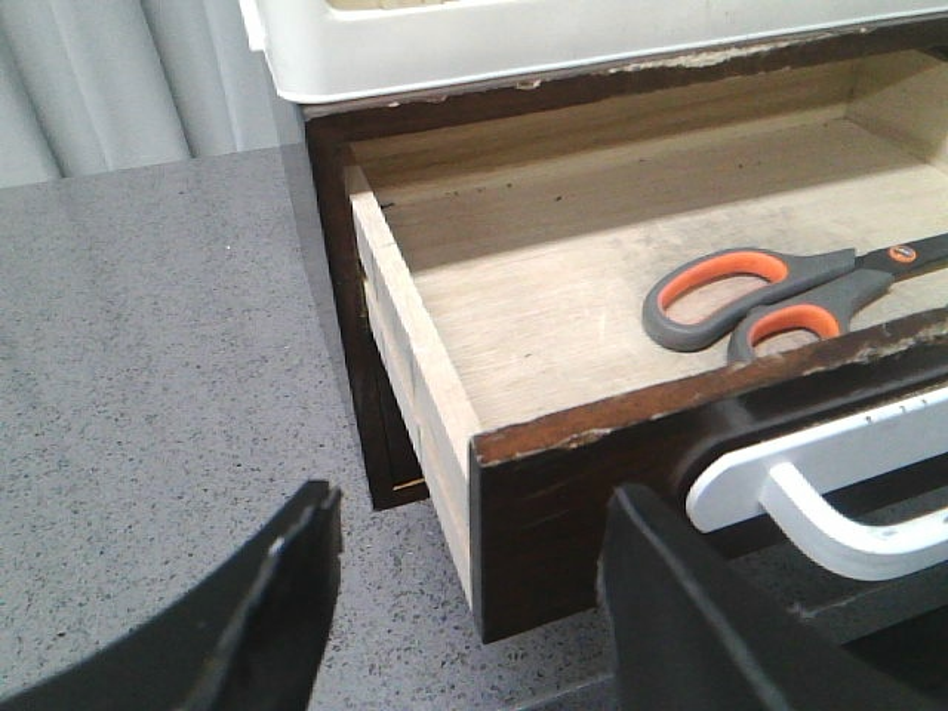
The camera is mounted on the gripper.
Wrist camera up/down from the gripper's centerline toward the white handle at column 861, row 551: Down.
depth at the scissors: 296 mm.
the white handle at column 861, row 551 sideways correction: Right 88 mm.
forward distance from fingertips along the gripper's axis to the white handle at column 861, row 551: 39 mm.
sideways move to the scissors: Right 140 mm.
